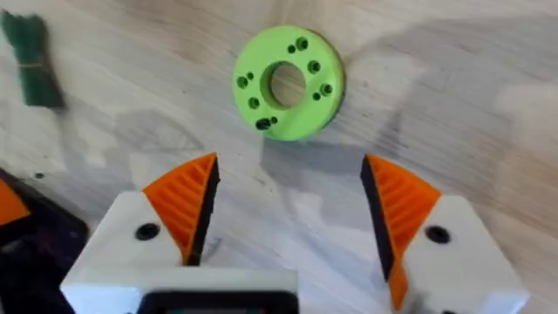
- range to point 353,138: 26.2 centimeters.
- range to point 517,207: 23.6 centimeters.
- range to the green disc at 289,82: 26.6 centimeters.
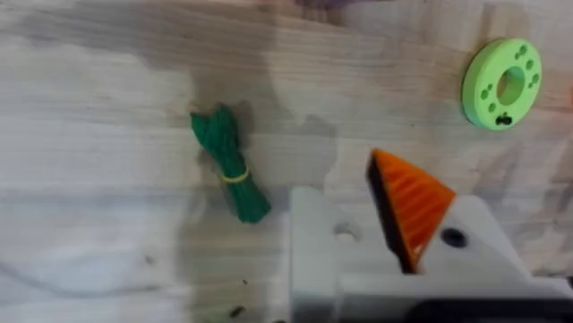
- range to the holder at 489,77: 32.4 centimeters.
- range to point 260,65: 26.7 centimeters.
- range to point 221,55: 25.5 centimeters.
